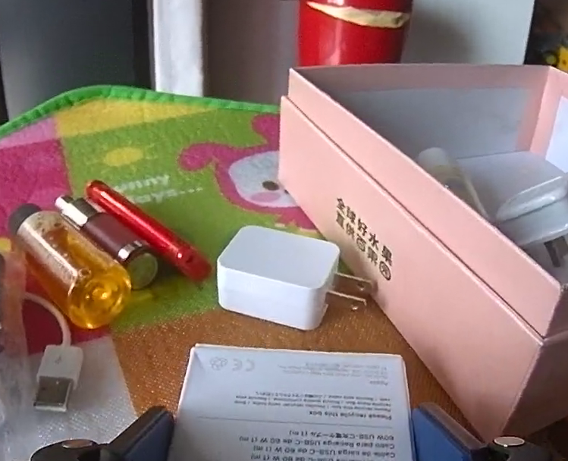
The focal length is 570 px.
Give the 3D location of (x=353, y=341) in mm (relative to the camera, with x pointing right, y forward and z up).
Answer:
(27, 217, -43)

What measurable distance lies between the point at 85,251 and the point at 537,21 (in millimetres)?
2021

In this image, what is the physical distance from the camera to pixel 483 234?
0.542 feet

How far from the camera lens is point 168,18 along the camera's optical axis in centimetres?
109.5

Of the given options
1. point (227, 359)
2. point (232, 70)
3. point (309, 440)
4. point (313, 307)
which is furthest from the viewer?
point (232, 70)

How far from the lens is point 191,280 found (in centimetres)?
24.3

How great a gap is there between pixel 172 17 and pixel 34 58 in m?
0.316

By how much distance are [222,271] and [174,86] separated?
1028mm

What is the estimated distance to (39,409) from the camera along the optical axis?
176mm

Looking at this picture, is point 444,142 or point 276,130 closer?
point 444,142

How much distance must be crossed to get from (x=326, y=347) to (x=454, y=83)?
0.198 metres

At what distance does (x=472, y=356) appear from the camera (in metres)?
0.175

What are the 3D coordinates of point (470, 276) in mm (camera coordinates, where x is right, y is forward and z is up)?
(58, 171, -14)

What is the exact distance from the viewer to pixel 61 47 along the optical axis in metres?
1.106

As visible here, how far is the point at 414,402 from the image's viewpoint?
0.190m

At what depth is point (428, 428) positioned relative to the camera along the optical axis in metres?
0.117

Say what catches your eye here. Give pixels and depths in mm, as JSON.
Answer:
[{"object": "red pen-shaped stick", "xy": [146, 227], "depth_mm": 244}, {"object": "amber bottle", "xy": [74, 264], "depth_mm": 210}, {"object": "white three-pin plug", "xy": [541, 215], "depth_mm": 248}]

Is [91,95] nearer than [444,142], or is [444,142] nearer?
[444,142]
